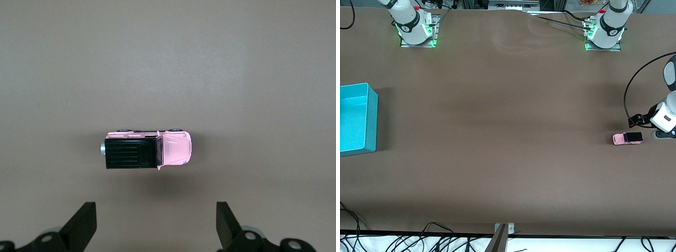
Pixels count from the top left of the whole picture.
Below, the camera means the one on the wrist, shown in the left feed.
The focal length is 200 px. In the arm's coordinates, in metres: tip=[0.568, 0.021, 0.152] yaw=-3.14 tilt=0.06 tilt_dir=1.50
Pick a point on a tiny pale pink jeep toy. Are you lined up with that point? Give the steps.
Tiny pale pink jeep toy: at (146, 151)
Spot straight below the gripper: (162, 159)
Offset right in the picture ≈ -0.021 m
Offset up in the picture ≈ 0.016 m
Picture right, in the arm's axes = (cos(yaw), sin(yaw)) = (cos(-3.14), sin(-3.14)) = (-1.000, -0.002)
Picture up, in the arm's axes = (-sin(yaw), cos(yaw)) = (0.002, -1.000)
Move = offset right × picture right + offset up × picture up = -0.021 × (-1.000, -0.002) + 0.016 × (0.002, -1.000) = (0.021, -0.016) m
Goal = tip + move = (0.568, 0.021) + (0.021, -0.016) = (0.589, 0.005) m
Length of the move = √(0.021² + (-0.016)²) = 0.026 m
Lined up (within 0.02 m)? 0.026 ≥ 0.02, so no
